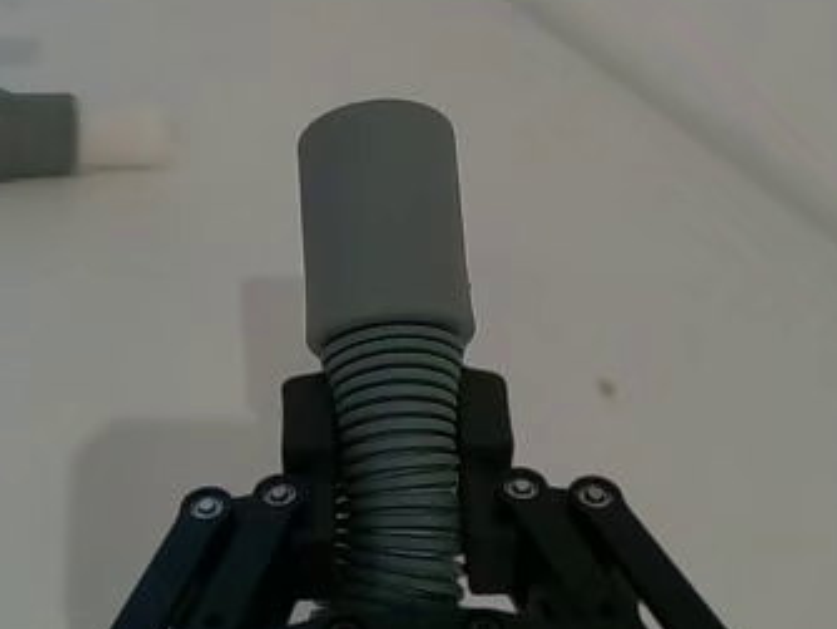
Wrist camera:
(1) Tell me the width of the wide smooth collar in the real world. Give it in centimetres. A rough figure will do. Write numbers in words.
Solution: Three centimetres.
